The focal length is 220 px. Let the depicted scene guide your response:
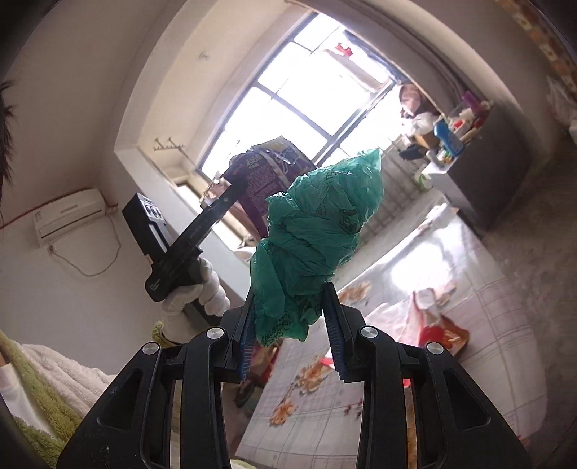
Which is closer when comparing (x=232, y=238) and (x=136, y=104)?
(x=136, y=104)

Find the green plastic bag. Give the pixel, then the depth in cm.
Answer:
(313, 237), 10.1 cm

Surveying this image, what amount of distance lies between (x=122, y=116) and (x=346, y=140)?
2.230 metres

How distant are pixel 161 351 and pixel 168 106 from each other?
8.927 ft

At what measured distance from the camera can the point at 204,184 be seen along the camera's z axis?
2985 mm

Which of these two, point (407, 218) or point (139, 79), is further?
point (407, 218)

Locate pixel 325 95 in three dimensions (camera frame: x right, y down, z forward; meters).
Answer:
(0.360, -1.666, 2.194)

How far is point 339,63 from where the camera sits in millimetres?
1461

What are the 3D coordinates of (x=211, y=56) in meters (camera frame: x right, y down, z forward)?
(-0.938, -2.025, 1.727)

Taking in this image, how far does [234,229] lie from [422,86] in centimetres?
284.1

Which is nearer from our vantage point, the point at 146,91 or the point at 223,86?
the point at 146,91

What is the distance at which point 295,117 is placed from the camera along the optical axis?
2.398 m

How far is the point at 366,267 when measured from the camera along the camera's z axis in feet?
6.614

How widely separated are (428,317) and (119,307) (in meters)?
1.915

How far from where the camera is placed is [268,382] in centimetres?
58.2

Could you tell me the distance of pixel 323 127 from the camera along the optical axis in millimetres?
2361

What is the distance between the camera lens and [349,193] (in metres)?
0.100

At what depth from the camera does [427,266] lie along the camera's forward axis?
1.345ft
